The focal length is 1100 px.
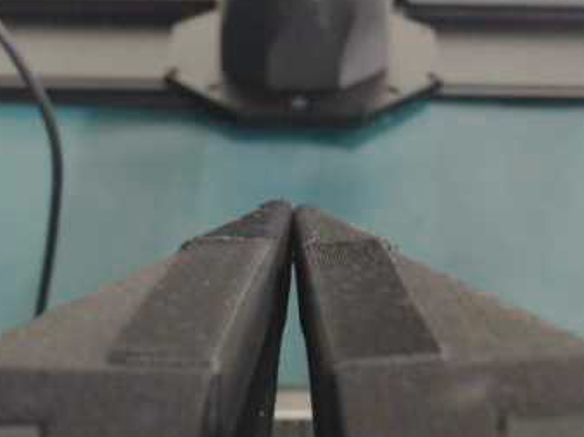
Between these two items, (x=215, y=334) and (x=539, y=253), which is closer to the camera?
(x=215, y=334)

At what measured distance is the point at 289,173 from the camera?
687 mm

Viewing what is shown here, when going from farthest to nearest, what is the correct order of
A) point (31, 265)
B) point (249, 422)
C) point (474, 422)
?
point (31, 265)
point (249, 422)
point (474, 422)

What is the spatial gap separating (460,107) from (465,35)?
0.132 m

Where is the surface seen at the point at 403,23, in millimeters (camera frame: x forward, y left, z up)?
(855, -87, 153)

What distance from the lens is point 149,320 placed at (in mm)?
79

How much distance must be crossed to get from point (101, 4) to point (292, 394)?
52.2cm

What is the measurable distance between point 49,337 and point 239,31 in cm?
67.5

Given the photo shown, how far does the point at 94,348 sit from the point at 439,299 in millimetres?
27

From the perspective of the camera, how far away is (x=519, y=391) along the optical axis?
6.5 cm

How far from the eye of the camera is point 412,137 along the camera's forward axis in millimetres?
729

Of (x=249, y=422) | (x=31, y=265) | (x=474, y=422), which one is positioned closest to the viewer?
(x=474, y=422)

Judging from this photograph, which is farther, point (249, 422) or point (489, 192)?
point (489, 192)

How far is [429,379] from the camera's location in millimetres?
67

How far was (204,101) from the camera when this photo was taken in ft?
2.460

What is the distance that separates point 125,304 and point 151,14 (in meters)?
0.839

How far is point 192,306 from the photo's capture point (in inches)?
3.27

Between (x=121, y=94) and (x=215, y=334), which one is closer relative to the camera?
(x=215, y=334)

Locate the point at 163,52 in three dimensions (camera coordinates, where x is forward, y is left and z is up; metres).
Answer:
(0.839, 0.098, 0.127)

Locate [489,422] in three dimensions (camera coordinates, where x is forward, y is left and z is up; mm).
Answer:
(63, -11, -12)

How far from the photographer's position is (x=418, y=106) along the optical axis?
0.766 meters

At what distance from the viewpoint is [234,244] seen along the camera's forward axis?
0.105 m

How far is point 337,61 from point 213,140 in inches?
3.91
